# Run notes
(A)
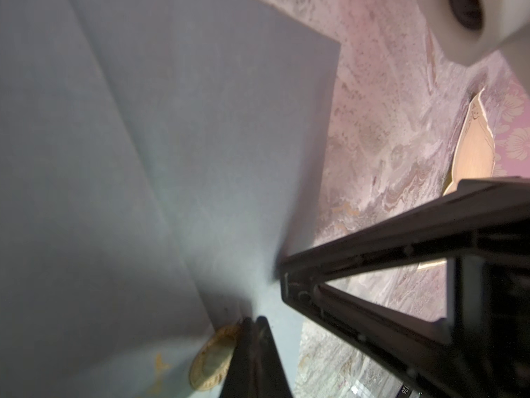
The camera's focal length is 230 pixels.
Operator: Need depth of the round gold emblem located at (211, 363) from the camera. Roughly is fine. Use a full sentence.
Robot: The round gold emblem located at (211, 363) appears at a camera distance of 0.09 m.
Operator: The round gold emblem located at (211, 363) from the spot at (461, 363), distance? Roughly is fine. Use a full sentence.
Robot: The straight-line distance between the round gold emblem located at (211, 363) and the spot at (461, 363) is 0.08 m.
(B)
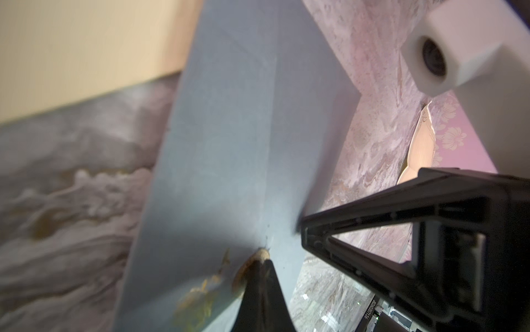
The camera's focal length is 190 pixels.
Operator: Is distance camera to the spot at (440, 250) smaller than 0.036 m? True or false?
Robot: False
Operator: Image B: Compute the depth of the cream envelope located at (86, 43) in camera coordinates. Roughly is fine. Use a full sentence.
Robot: The cream envelope located at (86, 43) appears at a camera distance of 0.04 m.
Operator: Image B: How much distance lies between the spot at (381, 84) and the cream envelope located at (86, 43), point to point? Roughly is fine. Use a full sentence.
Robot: The distance from the spot at (381, 84) to the cream envelope located at (86, 43) is 0.17 m.
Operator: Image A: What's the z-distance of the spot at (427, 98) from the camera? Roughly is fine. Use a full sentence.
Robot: The range from the camera to the spot at (427, 98) is 0.17 m.
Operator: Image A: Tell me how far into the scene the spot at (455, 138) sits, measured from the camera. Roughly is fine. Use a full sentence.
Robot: The distance from the camera to the spot at (455, 138) is 0.24 m.
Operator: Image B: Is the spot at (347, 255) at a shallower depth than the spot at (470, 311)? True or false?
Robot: False
